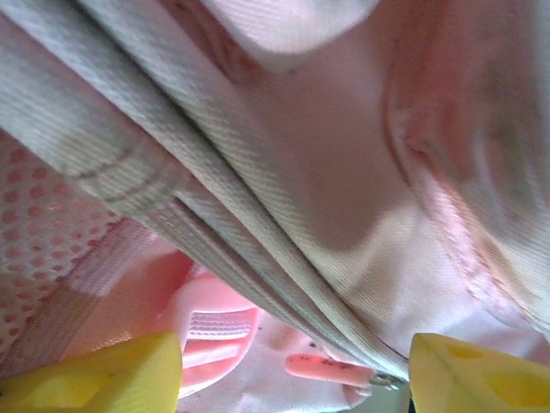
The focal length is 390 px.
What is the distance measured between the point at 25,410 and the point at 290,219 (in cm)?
5.2

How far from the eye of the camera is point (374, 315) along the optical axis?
94 mm

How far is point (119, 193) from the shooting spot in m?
0.061

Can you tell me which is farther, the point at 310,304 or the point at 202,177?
the point at 310,304

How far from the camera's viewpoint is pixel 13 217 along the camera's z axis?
0.208 feet

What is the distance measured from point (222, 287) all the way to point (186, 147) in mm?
43

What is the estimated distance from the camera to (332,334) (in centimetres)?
9.3

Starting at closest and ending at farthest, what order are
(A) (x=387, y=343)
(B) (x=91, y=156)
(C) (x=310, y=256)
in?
(B) (x=91, y=156)
(C) (x=310, y=256)
(A) (x=387, y=343)

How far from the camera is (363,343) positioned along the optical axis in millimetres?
96

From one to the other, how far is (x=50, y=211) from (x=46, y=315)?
2.0 cm

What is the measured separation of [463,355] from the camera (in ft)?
0.252

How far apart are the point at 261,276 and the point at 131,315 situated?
0.030 meters

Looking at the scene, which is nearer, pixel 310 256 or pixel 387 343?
pixel 310 256

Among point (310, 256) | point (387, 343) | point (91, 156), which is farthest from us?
point (387, 343)

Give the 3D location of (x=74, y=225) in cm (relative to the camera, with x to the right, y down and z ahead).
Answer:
(-3.5, 0.3, 6.9)

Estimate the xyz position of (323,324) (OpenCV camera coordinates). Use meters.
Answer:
(0.011, 0.027, 0.091)

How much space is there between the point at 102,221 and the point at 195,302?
30 millimetres

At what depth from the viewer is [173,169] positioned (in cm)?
6.3

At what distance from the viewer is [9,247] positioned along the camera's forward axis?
64 millimetres

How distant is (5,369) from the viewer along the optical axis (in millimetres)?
69

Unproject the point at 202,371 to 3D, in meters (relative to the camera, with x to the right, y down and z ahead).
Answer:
(-0.019, 0.044, 0.104)

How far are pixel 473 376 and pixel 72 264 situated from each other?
7.5 cm

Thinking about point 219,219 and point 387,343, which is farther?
point 387,343
